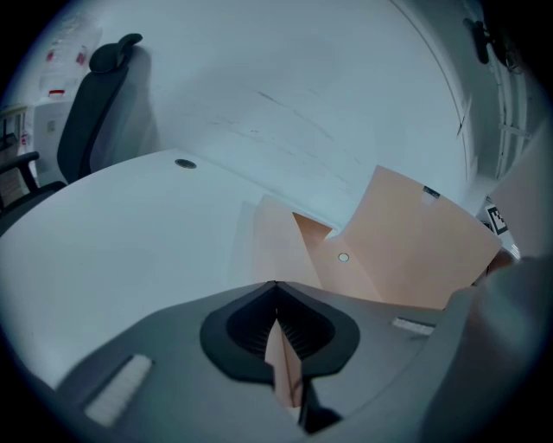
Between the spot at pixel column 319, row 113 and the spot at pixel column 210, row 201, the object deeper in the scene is the spot at pixel column 319, row 113.
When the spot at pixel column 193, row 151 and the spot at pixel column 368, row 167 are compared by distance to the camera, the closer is the spot at pixel column 193, row 151.
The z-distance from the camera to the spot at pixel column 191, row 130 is 380 mm.
